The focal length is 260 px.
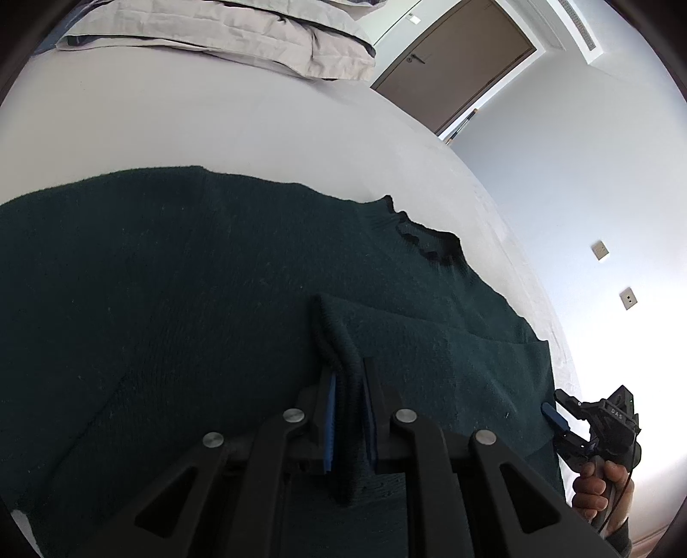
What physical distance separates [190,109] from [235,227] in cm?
17.6

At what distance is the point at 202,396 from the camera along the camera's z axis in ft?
0.294

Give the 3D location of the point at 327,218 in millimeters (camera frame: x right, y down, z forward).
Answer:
(-10, -54, 178)

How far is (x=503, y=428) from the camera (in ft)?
0.587

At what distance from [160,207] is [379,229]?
6.43 inches

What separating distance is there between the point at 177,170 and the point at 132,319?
0.098 meters

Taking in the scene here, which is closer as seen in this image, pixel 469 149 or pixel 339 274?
pixel 339 274

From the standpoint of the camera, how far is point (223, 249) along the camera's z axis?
0.407ft

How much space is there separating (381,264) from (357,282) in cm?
3.3

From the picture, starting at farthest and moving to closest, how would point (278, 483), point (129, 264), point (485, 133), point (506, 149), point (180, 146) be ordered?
1. point (485, 133)
2. point (506, 149)
3. point (180, 146)
4. point (129, 264)
5. point (278, 483)

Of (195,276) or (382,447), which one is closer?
(382,447)

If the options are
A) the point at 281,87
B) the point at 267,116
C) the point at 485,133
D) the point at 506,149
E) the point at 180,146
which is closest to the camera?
the point at 180,146

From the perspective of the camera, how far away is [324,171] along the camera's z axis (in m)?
0.238

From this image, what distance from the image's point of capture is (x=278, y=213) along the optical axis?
0.511 ft

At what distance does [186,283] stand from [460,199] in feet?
1.887

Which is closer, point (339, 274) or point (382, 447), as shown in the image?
point (382, 447)

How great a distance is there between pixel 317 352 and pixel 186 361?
6.2 cm

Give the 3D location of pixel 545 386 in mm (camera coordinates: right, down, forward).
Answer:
(287, 130, 269)

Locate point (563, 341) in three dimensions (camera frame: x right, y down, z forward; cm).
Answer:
(61.5, 12.9, 52.4)

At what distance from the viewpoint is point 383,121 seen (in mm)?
537

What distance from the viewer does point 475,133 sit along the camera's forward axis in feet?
6.777

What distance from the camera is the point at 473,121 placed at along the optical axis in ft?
6.879

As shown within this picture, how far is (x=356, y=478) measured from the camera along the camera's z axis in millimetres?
95
